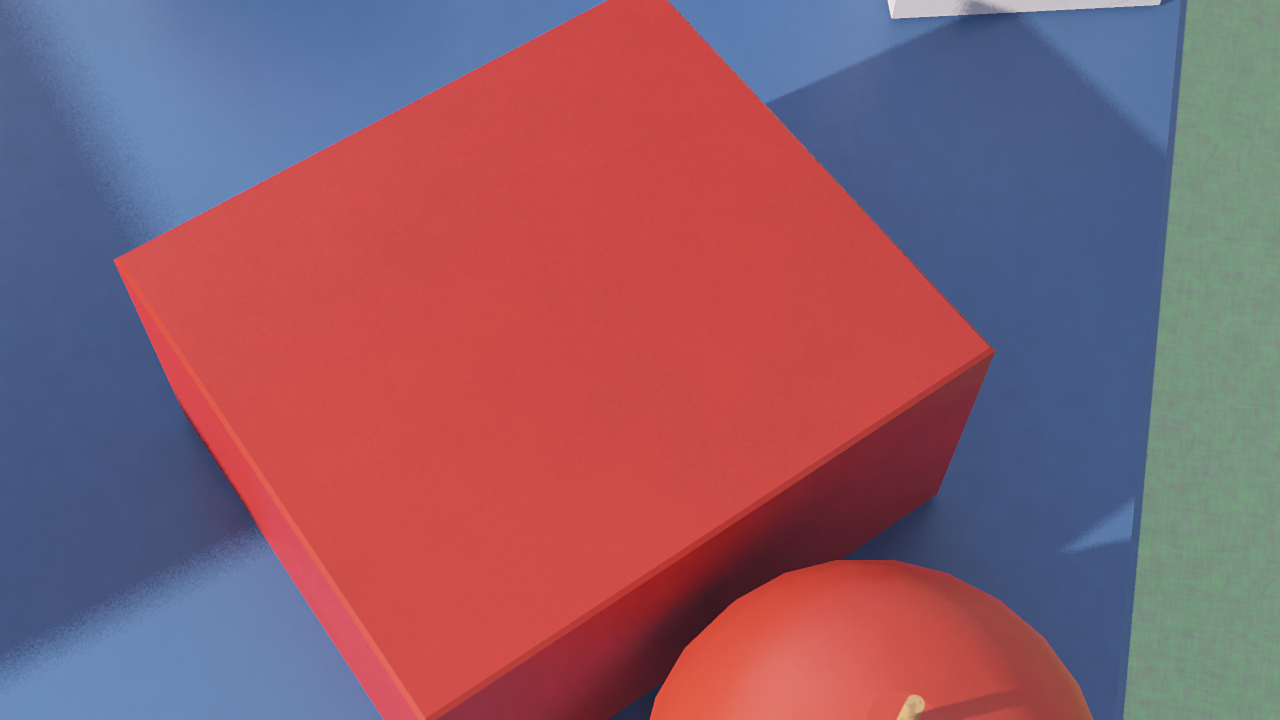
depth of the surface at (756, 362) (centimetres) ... 27.3
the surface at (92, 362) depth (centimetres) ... 33.5
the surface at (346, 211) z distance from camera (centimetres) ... 28.6
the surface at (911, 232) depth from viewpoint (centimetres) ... 35.4
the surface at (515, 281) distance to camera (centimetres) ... 27.9
